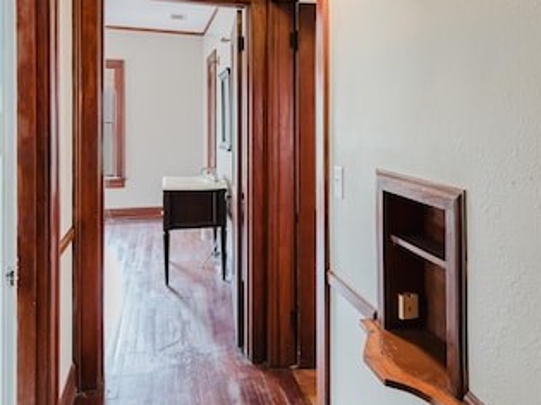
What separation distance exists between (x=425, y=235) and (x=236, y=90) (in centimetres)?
210

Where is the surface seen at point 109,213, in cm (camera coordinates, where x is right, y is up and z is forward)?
(-240, -13, 742)

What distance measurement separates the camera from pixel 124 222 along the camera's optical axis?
7307mm

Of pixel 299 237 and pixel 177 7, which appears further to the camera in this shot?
pixel 177 7

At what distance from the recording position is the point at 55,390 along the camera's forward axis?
216 centimetres

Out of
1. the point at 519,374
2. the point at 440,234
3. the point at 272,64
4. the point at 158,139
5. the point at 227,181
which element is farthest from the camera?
the point at 158,139

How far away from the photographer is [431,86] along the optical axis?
1072 mm

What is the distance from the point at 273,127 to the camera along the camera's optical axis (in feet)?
8.80

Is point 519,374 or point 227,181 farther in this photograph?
point 227,181

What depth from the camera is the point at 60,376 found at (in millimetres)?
2308

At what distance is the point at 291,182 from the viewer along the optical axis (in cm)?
273

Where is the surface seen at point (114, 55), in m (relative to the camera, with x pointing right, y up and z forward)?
(-2.30, 2.21, 7.13)

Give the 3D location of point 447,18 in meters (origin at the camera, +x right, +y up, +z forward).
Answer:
(0.39, 0.40, 0.99)

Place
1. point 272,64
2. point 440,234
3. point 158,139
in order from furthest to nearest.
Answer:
point 158,139
point 272,64
point 440,234

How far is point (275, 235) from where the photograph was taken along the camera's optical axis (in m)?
2.76

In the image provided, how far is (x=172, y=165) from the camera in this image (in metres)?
7.58

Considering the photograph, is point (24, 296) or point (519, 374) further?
point (24, 296)

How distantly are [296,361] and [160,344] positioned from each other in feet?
3.12

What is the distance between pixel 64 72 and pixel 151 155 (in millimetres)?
5277

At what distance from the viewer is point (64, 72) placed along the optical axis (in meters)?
2.28

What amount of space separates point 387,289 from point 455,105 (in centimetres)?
58

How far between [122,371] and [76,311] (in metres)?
0.55

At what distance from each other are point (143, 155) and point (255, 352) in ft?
16.9
